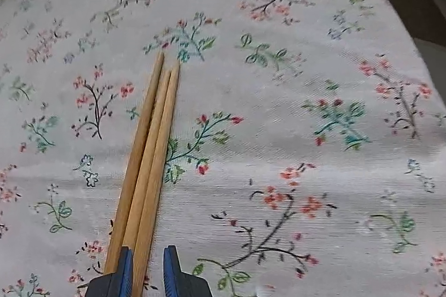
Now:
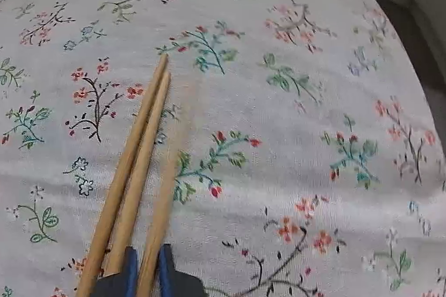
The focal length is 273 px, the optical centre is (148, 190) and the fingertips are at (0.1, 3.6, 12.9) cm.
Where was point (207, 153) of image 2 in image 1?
[192, 135]
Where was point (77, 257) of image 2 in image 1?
[89, 240]
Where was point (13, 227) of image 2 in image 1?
[35, 222]
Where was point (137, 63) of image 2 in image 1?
[127, 65]
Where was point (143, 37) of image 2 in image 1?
[130, 39]
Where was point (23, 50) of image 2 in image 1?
[30, 67]
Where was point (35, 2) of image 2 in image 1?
[35, 22]
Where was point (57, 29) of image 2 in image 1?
[57, 44]
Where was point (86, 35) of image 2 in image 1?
[82, 46]
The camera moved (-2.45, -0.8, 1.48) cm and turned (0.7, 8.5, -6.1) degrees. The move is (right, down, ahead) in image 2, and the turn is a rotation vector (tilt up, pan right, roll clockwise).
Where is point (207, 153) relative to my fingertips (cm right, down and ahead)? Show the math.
Match in image 1: (192, 135)
Lens distortion: small
Without the rotation = (192, 135) rotated by (-0.7, -8.5, 6.1) degrees = (156, 142)
Disparity in x = 156 - 207 = -51 px
Pixels from centre = 156 - 148 = 8 px
Depth = (focal length · move right - pixels from centre · move ahead) / disparity = (273 · (-2.45) - 8 · 1.48) / (-51) = (-668.85 - 11.84) / (-51) = -680.69 / (-51) = 13.3 cm
Right of the camera = (x - centre x) · depth / focal length = (207 - 148) · 13.3 / 273 = 2.9 cm
Down from the camera = (y - centre y) · depth / focal length = (153 - 190) · 13.3 / 273 = -1.8 cm
Offset = (right, down, depth) - fingertips = (2.9, -1.8, 13.3) - (0.1, 3.6, 12.9) = (2.8, -5.4, 0.4) cm
Would closing now pinch that exact spot? no
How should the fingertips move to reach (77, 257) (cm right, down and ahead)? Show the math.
Match in image 1: (89, 240)
Lens distortion: small
Without the rotation = (89, 240) rotated by (-0.7, -8.5, 6.1) degrees = (39, 237)
Disparity in x = 39 - 77 = -38 px
Pixels from centre = 39 - 148 = -109 px
Depth = (focal length · move right - pixels from centre · move ahead) / disparity = (273 · (-2.45) - (-109) · 1.48) / (-38) = (-668.85 - (-161.32)) / (-38) = -507.53 / (-38) = 13.4 cm
Right of the camera ≈ -3.6 cm
Down from the camera ≈ 3.4 cm
Offset = (right, down, depth) - fingertips = (-3.6, 3.4, 13.4) - (0.1, 3.6, 12.9) = (-3.7, -0.2, 0.5) cm
Would closing now pinch that exact spot? maybe
